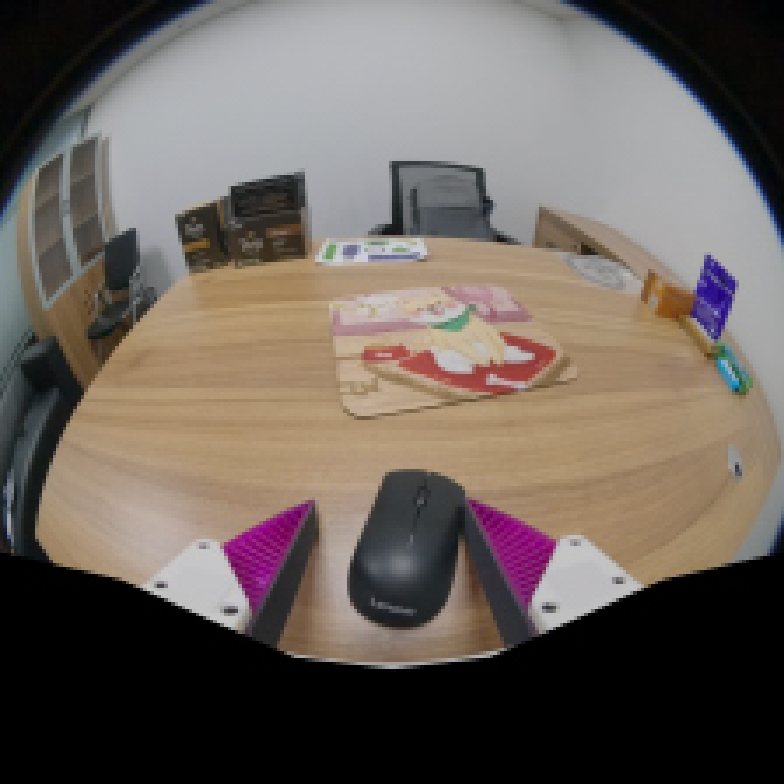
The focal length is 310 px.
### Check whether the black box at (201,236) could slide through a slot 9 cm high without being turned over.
Nope

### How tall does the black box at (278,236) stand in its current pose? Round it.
9 cm

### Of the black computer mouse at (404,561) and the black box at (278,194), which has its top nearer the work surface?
The black computer mouse

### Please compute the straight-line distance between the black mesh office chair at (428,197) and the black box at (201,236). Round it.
91 cm

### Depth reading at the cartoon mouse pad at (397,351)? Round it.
32 cm

